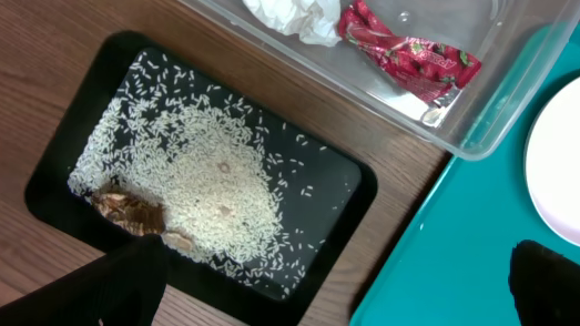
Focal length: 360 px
end effector aim correction toward the teal tray at column 439, row 286: 10.4cm to the right, then 24.6cm down
approach-axis distance from the jaw tips to the teal tray at column 439, row 286: 19.6cm
the black tray at column 328, row 215 lateral side relative to the gripper: left
the red wrapper at column 429, row 67 sideways correction: 7.6cm to the right
the black tray at column 328, row 215 depth along approach from the gripper tips: 21.8cm
axial distance tip to the red wrapper at column 429, row 67: 22.9cm
